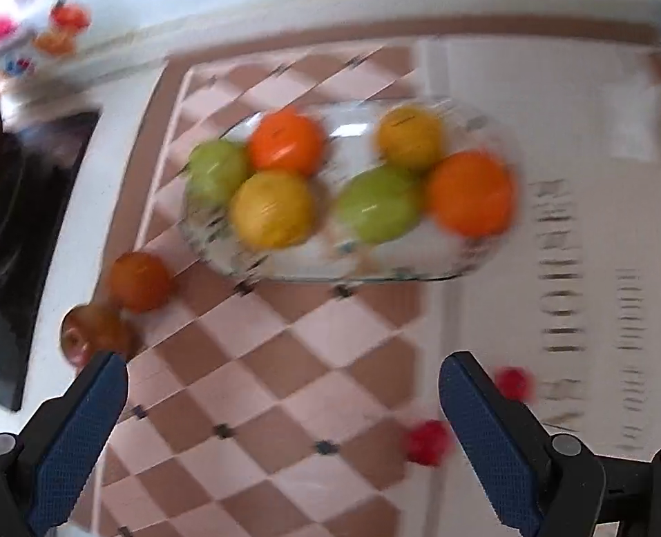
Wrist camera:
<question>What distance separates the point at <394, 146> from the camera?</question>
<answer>0.306 meters.</answer>
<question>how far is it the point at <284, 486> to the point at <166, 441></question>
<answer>0.111 meters.</answer>
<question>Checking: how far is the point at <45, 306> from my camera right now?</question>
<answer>0.404 meters.</answer>
